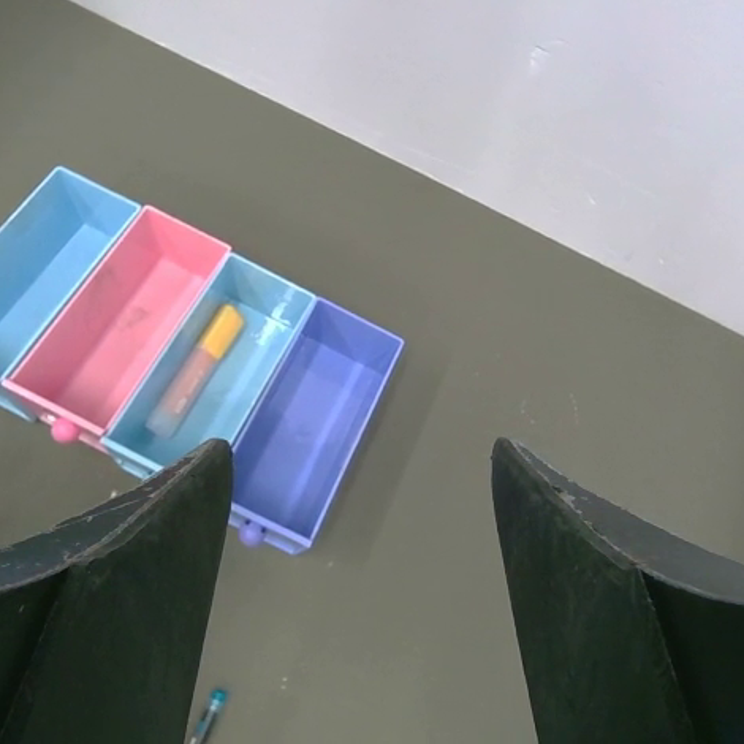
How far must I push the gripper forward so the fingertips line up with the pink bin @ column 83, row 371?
9.0 inches

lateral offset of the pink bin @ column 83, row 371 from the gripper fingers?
8.8 inches to the left

